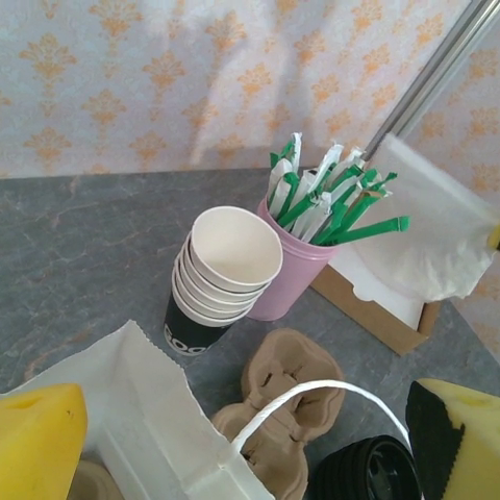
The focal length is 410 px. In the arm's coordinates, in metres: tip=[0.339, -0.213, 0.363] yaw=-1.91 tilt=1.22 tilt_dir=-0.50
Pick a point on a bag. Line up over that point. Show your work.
Bag: pixel (141, 418)
Where the gripper would land: below the picture
Gap right in the picture ~ -0.004 m
Gap up in the picture ~ 0.042 m
Picture right, in the arm's axes = (cos(yaw), sin(yaw)) = (cos(-1.91), sin(-1.91)) = (-0.333, -0.943)
Picture up, in the arm's axes = (-sin(yaw), cos(yaw)) = (0.943, -0.333)
Move = gap right * picture right + gap up * picture up = -0.004 * (-0.333, -0.943) + 0.042 * (0.943, -0.333) = (0.041, -0.010) m
Goal = tip + move = (0.339, -0.213) + (0.041, -0.010) = (0.380, -0.223) m
Distance to move = sqrt(0.041**2 + (-0.010)**2) = 0.042 m
Lined up already (within 0.02 m)? 0.042 >= 0.02, so no
